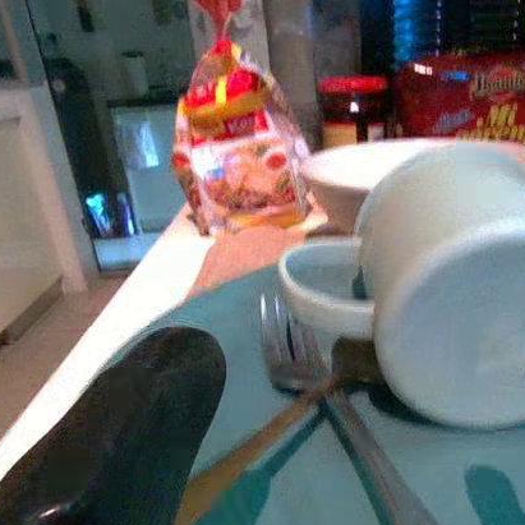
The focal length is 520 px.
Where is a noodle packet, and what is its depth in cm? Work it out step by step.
Position in the image: (238, 152)
Edges: (176, 116), (292, 118)
Size in pixels = √((292 - 176)² + (118 - 116)²) = 116 px
Physical size ≈ 8.9 cm
Depth = focal length × physical size / size in pixels = 520 × 8.9 / 116 = 39.9 cm
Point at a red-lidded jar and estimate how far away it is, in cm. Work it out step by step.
Position in the image: (354, 101)
Edges: (322, 113), (388, 107)
Size in pixels = √((388 - 322)² + (113 - 107)²) = 66 px
Physical size ≈ 5.8 cm
Depth = focal length × physical size / size in pixels = 520 × 5.8 / 66 = 45.7 cm
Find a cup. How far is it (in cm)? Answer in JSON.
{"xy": [479, 273], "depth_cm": 14.3}
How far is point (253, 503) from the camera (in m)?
0.148
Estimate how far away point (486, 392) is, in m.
0.165
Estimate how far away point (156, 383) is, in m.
0.075
